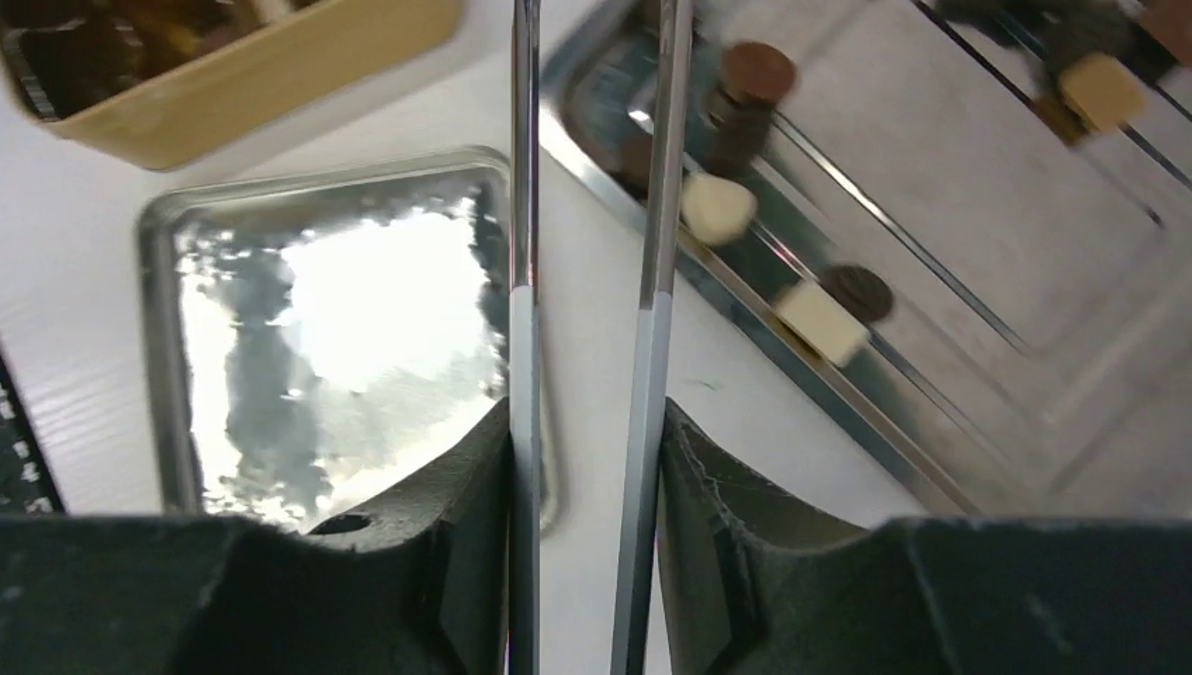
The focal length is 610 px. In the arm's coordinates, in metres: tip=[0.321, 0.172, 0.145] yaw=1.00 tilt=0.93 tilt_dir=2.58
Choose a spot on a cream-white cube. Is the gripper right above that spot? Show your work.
Cream-white cube: pixel (813, 315)
Spot straight below the gripper: (594, 388)
Offset right in the picture ≈ 0.096 m
Offset up in the picture ≈ 0.032 m
Picture right, in the arm's axes = (cos(yaw), sin(yaw)) = (cos(1.00), sin(1.00)) = (0.540, 0.841)
Picture up, in the arm's axes = (-sin(yaw), cos(yaw)) = (-0.841, 0.540)
Move = offset right × picture right + offset up × picture up = 0.096 × (0.540, 0.841) + 0.032 × (-0.841, 0.540) = (0.025, 0.098) m
New position = tip + move = (0.321, 0.172) + (0.025, 0.098) = (0.346, 0.270) m
Distance to move = √(0.025² + 0.098²) = 0.101 m
Lined up (within 0.02 m)? 0.101 ≥ 0.02, so no
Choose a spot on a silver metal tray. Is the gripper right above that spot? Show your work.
Silver metal tray: pixel (325, 280)
Spot straight below the gripper: (594, 388)
Offset right in the picture ≈ -0.128 m
Offset up in the picture ≈ 0.052 m
Picture right, in the arm's axes = (cos(yaw), sin(yaw)) = (cos(1.00), sin(1.00)) = (0.540, 0.841)
Picture up, in the arm's axes = (-sin(yaw), cos(yaw)) = (-0.841, 0.540)
Move = offset right × picture right + offset up × picture up = -0.128 × (0.540, 0.841) + 0.052 × (-0.841, 0.540) = (-0.113, -0.080) m
New position = tip + move = (0.321, 0.172) + (-0.113, -0.080) = (0.208, 0.092) m
Distance to move = √((-0.113)² + (-0.080)²) = 0.138 m
Lined up (within 0.02 m)? 0.138 ≥ 0.02, so no
